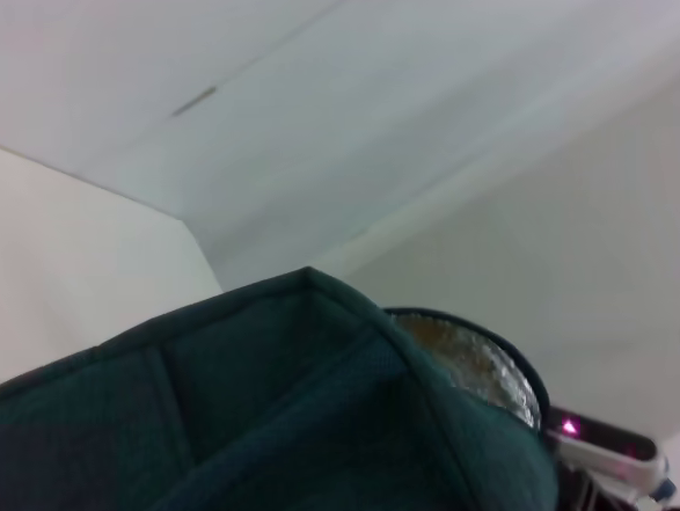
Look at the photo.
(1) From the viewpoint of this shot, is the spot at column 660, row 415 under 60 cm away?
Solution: no
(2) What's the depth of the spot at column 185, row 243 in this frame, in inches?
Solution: 31 in
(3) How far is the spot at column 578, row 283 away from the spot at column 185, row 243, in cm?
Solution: 92 cm
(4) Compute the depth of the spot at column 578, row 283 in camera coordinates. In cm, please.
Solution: 143 cm
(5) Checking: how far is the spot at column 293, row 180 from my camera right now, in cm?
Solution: 87 cm
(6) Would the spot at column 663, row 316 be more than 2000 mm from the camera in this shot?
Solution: no
